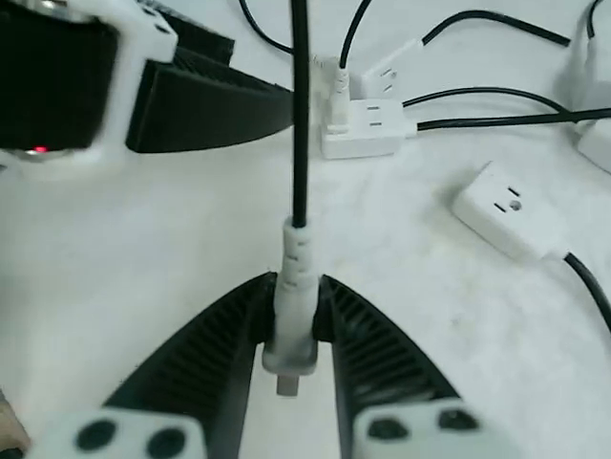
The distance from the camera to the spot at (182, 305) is 0.213 m.
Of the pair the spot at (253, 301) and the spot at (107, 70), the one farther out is the spot at (253, 301).
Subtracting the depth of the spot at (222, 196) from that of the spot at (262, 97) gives -0.114 m.
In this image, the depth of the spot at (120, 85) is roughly 0.099 m.
